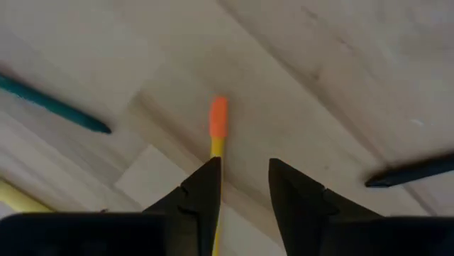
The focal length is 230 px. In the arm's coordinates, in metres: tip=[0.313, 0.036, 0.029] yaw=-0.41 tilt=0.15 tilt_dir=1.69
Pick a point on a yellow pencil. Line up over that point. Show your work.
Yellow pencil: pixel (218, 113)
Going straight down, the gripper lands at: (249, 144)
Gap right in the image ~ -0.020 m
Gap up in the image ~ 0.021 m
Image right, in the arm's axes = (cos(yaw), sin(yaw)) = (cos(-0.41), sin(-0.41)) = (0.917, -0.399)
Image up, in the arm's axes = (-sin(yaw), cos(yaw)) = (0.399, 0.917)
Move = gap right * image right + gap up * image up = -0.020 * (0.917, -0.399) + 0.021 * (0.399, 0.917) = (-0.010, 0.027) m
New position = tip + move = (0.313, 0.036) + (-0.010, 0.027) = (0.303, 0.063) m
Distance to move = sqrt((-0.010)**2 + 0.027**2) = 0.029 m
Lined up to begin with (within 0.02 m)? 0.029 >= 0.02, so no
